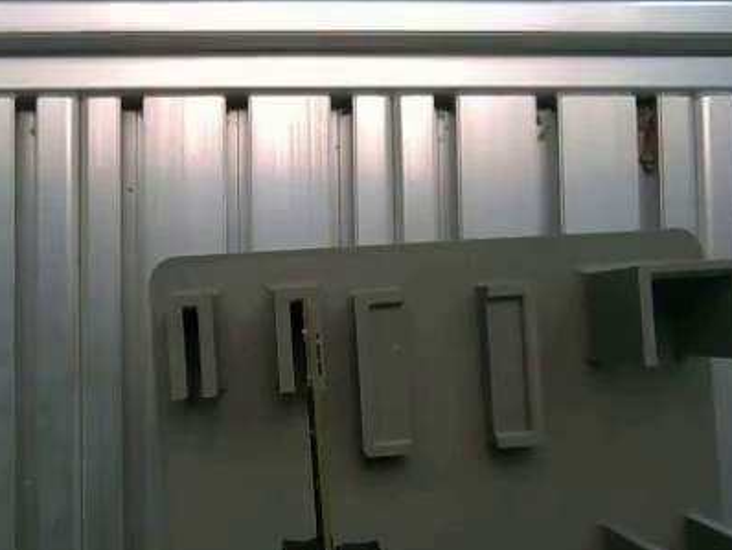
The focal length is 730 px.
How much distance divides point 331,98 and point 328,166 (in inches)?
1.07

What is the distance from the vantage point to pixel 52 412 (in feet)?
0.85

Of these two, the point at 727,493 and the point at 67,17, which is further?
the point at 727,493

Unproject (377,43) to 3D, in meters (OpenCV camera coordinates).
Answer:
(0.004, -0.089, 0.286)

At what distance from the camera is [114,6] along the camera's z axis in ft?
0.88

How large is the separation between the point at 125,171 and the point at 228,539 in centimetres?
14.2

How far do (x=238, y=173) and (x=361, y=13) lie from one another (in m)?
0.08

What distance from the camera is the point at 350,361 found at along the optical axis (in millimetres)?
263

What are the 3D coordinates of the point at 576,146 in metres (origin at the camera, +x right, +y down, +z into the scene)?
(0.080, -0.049, 0.292)

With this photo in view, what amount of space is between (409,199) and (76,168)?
0.415 feet

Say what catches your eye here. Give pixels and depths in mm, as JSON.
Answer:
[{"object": "narrow slot block", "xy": [291, 344], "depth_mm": 247}, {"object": "grey fixture plate", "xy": [434, 525], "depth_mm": 268}]

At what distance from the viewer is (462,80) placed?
0.940 ft

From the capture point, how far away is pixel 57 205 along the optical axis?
26.4 centimetres

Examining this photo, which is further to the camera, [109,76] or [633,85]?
[633,85]

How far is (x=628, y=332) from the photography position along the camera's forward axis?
251mm

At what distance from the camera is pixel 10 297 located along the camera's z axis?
10.17 inches

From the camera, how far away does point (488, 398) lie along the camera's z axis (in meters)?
0.27

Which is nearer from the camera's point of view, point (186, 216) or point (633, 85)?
point (186, 216)
